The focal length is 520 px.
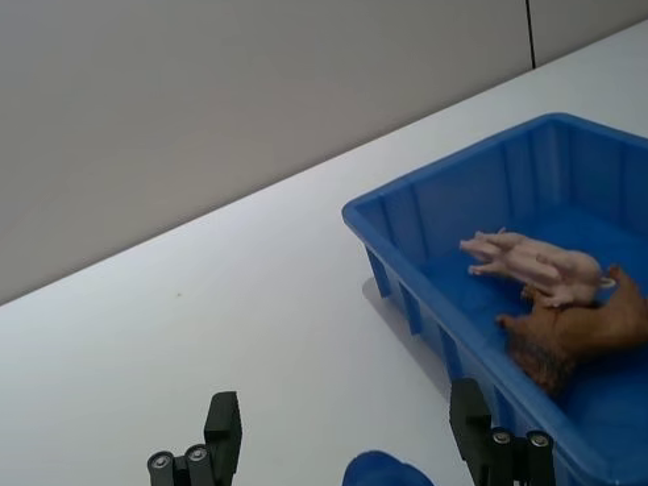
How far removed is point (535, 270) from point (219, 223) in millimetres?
340

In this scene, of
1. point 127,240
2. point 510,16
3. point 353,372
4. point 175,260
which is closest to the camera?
point 353,372

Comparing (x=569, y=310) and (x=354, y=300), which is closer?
(x=569, y=310)

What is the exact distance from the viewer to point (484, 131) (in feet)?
1.80

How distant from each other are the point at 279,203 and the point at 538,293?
0.31 m

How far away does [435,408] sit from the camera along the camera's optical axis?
0.28m

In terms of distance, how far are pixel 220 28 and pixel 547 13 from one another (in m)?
0.40

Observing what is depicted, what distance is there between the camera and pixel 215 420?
16.9 centimetres

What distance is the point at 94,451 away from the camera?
0.32 metres

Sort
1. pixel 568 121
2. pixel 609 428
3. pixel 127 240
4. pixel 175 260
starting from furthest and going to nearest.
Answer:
pixel 127 240 > pixel 175 260 > pixel 568 121 > pixel 609 428

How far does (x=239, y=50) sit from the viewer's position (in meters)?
0.53

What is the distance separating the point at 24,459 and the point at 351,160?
41.0 centimetres

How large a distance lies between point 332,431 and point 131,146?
0.37 meters

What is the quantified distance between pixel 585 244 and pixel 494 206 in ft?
0.21

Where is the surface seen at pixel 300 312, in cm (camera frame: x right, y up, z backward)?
(-1.7, -5.1, -38.1)

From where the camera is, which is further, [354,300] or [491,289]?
[354,300]

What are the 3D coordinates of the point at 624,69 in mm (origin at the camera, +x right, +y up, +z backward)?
(336, 194, -573)

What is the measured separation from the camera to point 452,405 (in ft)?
0.58

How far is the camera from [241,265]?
0.46 metres

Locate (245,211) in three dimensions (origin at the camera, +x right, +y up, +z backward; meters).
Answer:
(-0.083, 0.033, -0.545)

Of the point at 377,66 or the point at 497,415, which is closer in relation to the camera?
the point at 497,415

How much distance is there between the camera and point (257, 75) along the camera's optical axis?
0.54m

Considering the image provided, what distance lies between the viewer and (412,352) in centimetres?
32.2
